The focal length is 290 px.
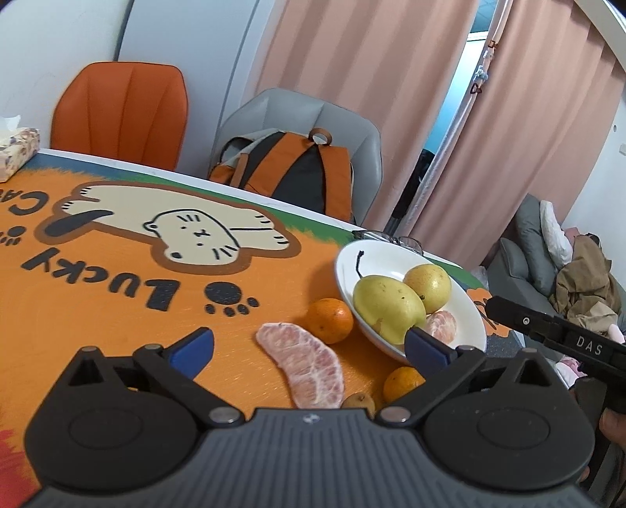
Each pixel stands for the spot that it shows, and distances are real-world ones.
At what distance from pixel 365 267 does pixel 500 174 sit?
1670 millimetres

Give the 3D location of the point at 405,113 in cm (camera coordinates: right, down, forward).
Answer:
(49.1, -76.1, 131.2)

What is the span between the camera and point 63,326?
0.170 meters

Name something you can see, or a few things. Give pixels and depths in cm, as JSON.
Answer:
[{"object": "backpack", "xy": [289, 168], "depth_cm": 67.7}, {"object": "small brown fruit", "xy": [358, 400], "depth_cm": 19.8}, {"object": "larger pomelo segment", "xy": [309, 363], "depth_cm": 22.2}, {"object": "orange cat-print mat", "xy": [117, 273], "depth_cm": 23.7}, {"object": "peeled pomelo segment", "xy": [442, 326], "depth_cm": 30.2}, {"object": "white plate", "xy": [465, 308], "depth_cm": 34.1}]

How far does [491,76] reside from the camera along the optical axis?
1.111m

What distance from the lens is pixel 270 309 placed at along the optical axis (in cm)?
27.8

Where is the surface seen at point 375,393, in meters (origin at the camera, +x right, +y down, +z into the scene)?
(0.058, 0.118, 0.236)

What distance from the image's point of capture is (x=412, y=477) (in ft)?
0.131

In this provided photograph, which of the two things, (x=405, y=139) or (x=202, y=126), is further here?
(x=405, y=139)

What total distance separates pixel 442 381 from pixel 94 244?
0.330 meters

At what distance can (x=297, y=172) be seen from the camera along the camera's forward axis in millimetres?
680

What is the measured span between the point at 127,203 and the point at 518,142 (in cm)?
194.9

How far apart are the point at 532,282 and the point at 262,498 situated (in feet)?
7.159

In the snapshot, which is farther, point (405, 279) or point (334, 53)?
point (334, 53)

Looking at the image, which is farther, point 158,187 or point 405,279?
point 158,187

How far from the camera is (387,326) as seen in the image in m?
0.247

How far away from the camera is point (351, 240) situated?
0.448 meters

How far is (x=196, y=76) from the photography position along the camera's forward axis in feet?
2.626
